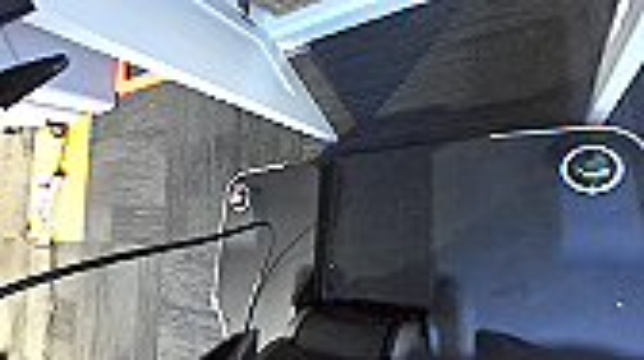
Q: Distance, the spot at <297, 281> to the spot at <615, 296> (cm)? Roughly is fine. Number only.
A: 41
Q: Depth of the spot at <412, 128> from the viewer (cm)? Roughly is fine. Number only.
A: 79
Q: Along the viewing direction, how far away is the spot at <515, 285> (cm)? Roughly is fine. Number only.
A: 40
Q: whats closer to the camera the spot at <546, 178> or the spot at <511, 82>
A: spot at <546, 178>
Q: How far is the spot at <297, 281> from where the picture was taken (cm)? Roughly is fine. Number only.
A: 55
